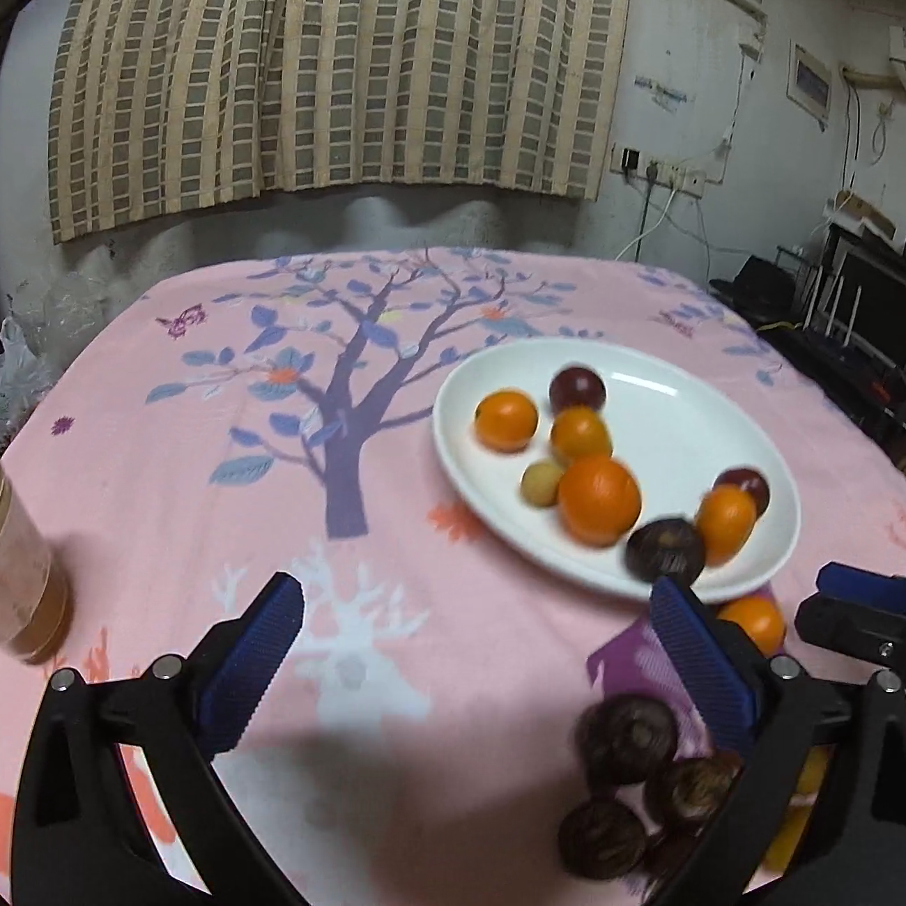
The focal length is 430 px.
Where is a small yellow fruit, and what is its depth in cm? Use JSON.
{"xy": [541, 476], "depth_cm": 23.3}
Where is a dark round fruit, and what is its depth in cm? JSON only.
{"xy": [661, 548], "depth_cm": 19.5}
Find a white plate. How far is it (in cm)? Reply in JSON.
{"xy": [677, 432], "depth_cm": 31.7}
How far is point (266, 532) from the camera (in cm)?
21.3
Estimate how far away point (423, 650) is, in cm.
17.7
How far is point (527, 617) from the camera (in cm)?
19.3
